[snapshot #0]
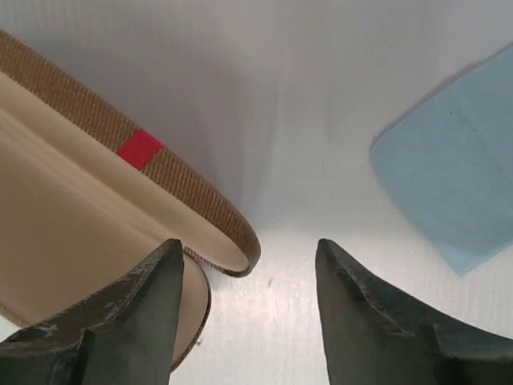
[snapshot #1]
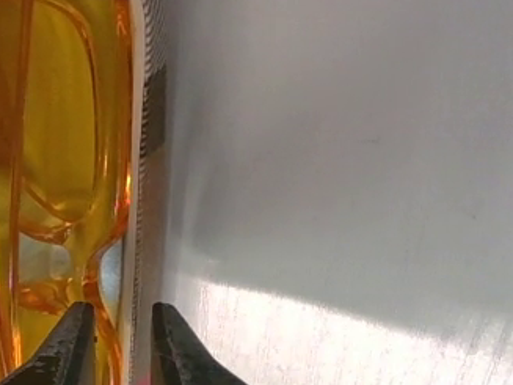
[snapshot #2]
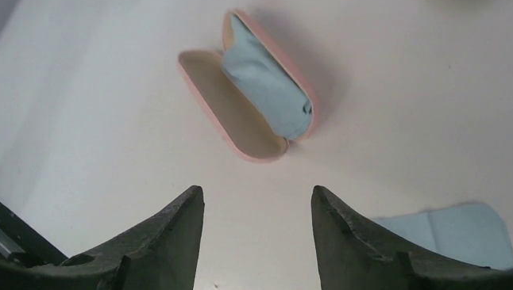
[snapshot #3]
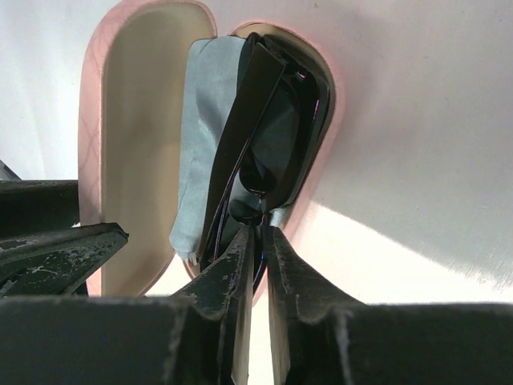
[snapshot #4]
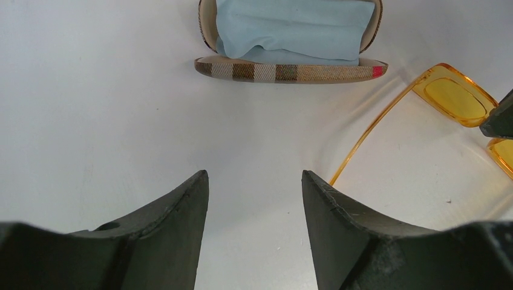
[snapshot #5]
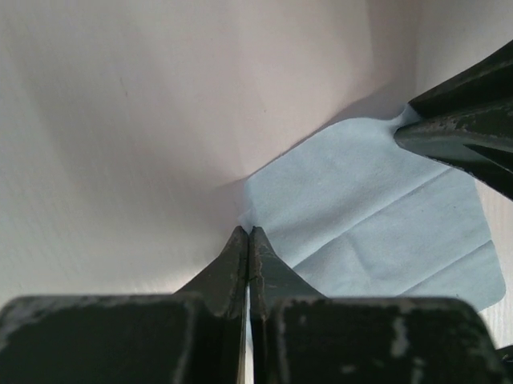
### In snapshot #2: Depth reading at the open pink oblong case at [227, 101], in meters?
About 0.341 m.

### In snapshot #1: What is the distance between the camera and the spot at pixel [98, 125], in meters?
It's 0.129 m away.

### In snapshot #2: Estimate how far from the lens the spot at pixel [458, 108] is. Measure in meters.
Depth: 0.284 m.

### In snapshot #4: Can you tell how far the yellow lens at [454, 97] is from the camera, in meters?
About 0.222 m.

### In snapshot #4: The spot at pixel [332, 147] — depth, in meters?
Maybe 0.239 m.

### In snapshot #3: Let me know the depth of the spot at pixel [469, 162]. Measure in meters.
0.114 m.

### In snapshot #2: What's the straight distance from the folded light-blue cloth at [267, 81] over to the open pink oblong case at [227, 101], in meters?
Just about 0.044 m.

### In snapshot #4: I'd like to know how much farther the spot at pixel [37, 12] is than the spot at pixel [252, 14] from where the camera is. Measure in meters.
Around 0.041 m deeper.

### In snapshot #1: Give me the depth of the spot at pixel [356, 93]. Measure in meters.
About 0.129 m from the camera.

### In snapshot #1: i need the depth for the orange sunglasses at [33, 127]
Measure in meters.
Somewhere near 0.129 m.

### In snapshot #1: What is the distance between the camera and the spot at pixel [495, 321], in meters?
That's 0.134 m.

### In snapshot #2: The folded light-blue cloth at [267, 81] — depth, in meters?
It's 0.339 m away.

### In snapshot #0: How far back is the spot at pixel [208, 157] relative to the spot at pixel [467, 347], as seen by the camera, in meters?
It's 0.125 m farther away.

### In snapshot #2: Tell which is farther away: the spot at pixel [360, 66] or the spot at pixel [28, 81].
The farther one is the spot at pixel [28, 81].

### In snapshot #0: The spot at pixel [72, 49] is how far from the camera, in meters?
Roughly 0.186 m.

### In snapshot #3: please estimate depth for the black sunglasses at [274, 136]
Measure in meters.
Its depth is about 0.127 m.

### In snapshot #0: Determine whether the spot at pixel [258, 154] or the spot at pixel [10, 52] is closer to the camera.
Going with the spot at pixel [10, 52].

